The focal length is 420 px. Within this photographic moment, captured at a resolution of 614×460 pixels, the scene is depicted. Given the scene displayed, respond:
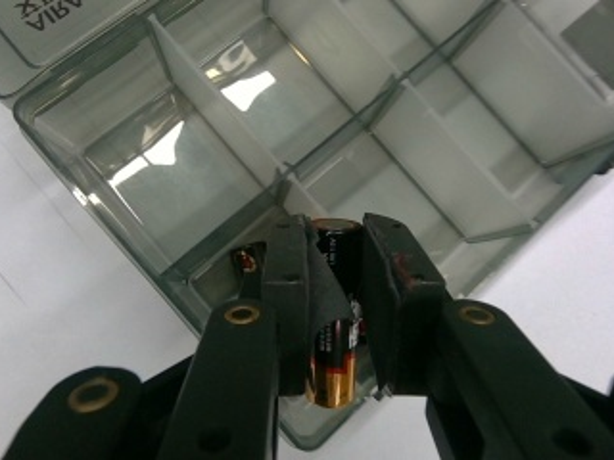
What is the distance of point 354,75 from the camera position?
0.15 meters

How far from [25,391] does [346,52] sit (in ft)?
0.54

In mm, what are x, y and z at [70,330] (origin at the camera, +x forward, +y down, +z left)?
(146, 36, 85)

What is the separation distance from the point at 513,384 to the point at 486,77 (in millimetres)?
153

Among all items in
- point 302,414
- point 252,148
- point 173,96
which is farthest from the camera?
point 173,96

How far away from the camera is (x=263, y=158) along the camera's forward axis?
0.432 feet

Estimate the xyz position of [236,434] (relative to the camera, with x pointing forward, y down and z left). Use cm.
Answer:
(4.4, 2.2, 0.7)

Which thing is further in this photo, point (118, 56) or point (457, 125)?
point (457, 125)

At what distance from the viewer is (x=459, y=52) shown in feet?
0.56

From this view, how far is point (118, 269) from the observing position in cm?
15.1

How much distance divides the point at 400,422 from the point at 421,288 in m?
0.12

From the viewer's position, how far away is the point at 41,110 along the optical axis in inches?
4.79

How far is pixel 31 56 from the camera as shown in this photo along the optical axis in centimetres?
13.6

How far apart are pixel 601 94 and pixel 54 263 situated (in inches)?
9.36

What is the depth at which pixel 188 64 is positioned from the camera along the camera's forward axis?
12.4 centimetres

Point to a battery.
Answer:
(332,332)

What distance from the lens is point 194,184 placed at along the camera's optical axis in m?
0.16

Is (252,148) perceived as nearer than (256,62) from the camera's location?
Yes
